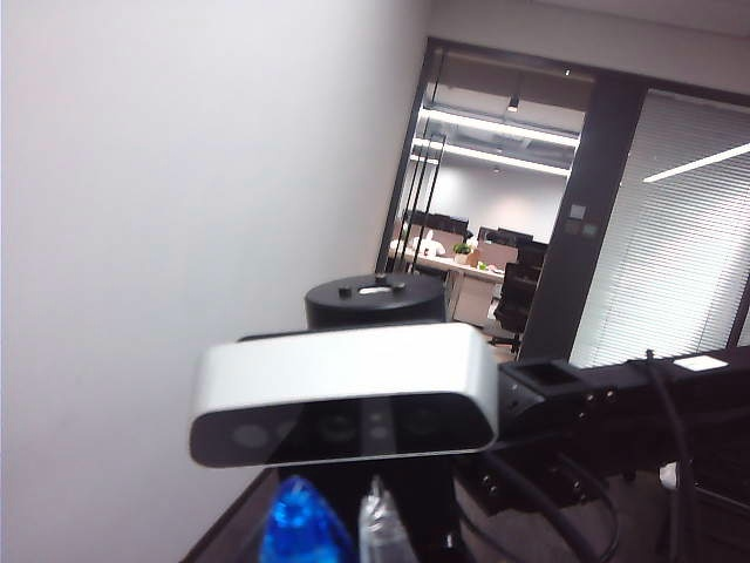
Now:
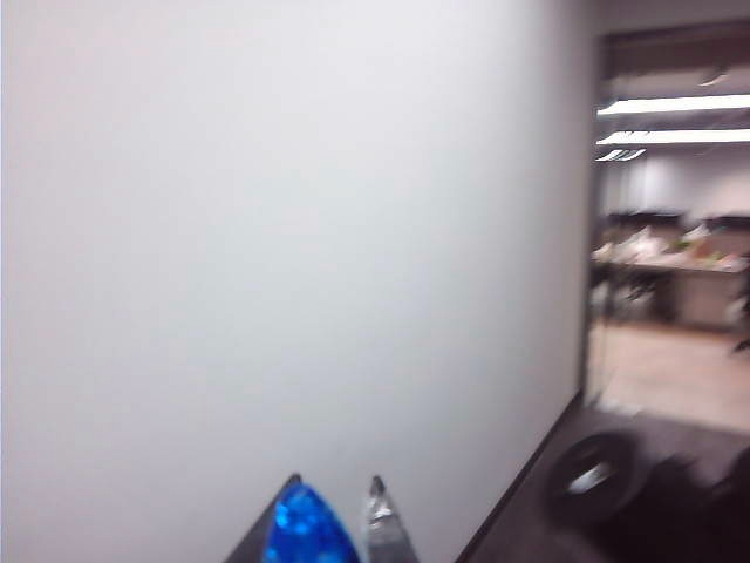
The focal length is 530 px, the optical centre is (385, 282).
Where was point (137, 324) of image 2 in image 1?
out of view
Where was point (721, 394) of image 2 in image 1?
hidden
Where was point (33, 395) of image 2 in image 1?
out of view
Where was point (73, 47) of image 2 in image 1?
out of view
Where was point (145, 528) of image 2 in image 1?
out of view
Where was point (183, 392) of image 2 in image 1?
out of view
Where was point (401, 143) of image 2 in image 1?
[203, 81]
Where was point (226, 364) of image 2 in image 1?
out of view
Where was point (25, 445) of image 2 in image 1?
out of view
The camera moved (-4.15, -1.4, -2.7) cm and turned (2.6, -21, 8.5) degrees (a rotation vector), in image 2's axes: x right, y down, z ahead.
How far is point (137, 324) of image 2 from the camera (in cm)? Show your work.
In image 1: out of view, so can't triangulate
Depth ≈ 67.3 cm
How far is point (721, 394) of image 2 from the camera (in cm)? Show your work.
In image 1: hidden, so can't triangulate
Depth ≈ 289.9 cm
